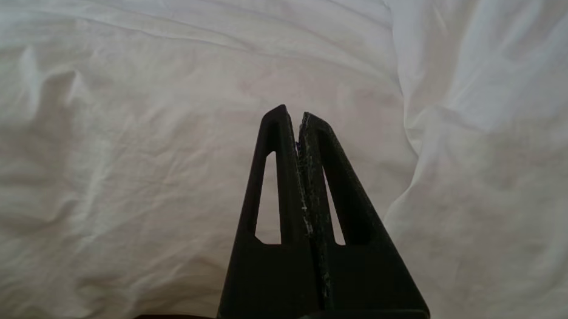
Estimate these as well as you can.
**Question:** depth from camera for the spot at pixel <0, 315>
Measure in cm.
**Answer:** ~34.1 centimetres.

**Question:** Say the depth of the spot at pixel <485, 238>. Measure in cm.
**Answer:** ~26.8 centimetres.

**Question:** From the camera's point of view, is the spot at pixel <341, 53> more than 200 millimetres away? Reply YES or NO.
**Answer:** YES.

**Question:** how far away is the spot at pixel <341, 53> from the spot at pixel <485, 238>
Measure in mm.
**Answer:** ~209 millimetres.

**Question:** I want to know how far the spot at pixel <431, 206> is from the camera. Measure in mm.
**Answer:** ~274 millimetres.

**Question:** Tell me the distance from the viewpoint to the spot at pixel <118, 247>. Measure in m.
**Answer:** ~0.326 metres.

